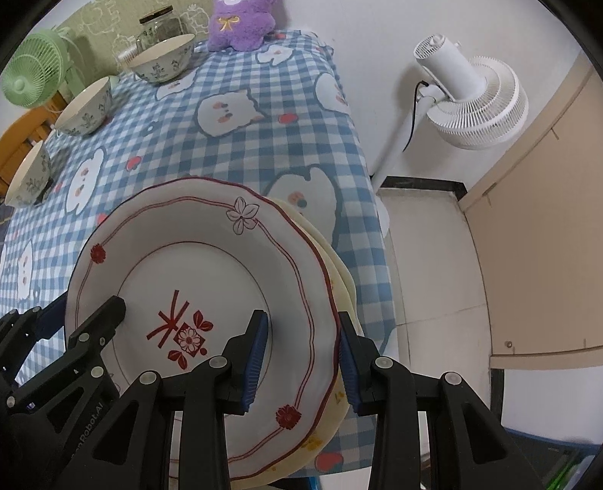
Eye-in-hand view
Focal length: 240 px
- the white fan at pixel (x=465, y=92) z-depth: 0.327 m
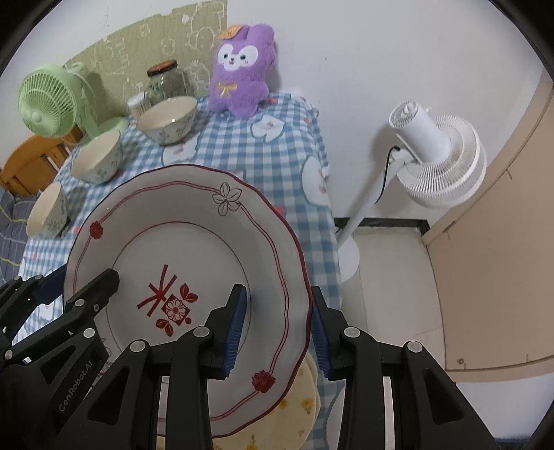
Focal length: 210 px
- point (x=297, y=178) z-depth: 0.316 m
